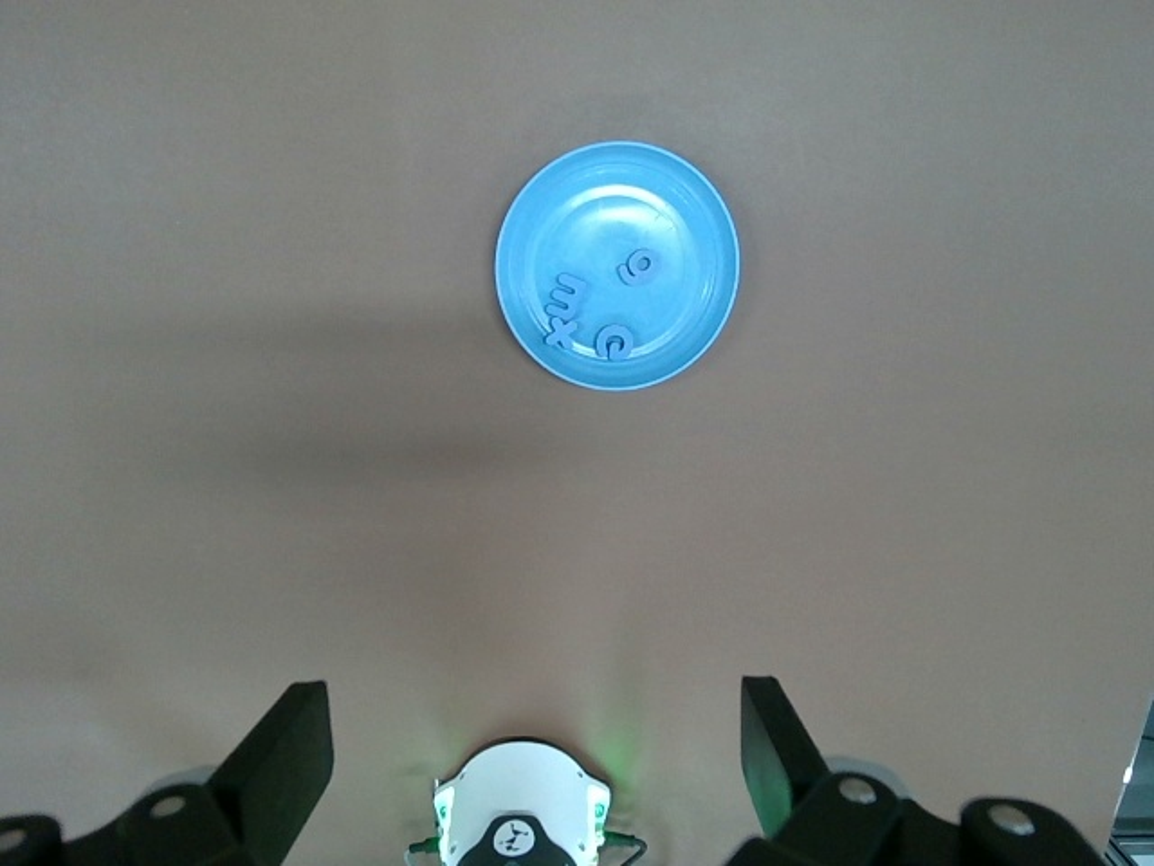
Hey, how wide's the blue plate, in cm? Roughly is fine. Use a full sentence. The blue plate has a width of 20 cm.
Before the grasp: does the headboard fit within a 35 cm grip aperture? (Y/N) I'd need a view that shows the headboard, and this one doesn't.
